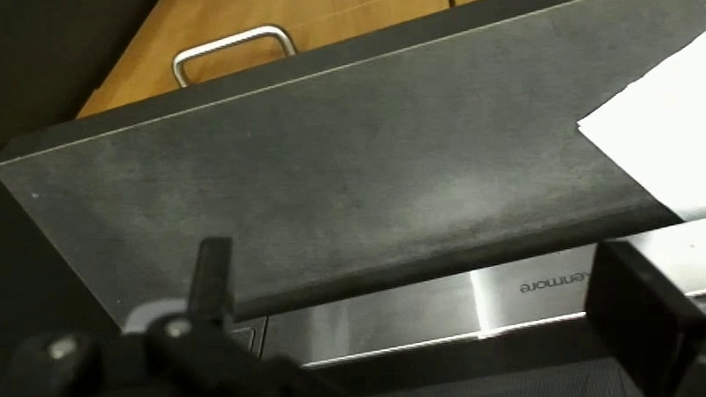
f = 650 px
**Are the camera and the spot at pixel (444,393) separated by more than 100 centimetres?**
no

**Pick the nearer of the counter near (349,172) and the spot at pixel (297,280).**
the counter near (349,172)

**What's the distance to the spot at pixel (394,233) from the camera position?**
49.8 centimetres

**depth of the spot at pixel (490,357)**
43.0 centimetres

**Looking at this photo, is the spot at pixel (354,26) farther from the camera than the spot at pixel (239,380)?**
yes

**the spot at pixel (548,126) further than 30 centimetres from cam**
yes

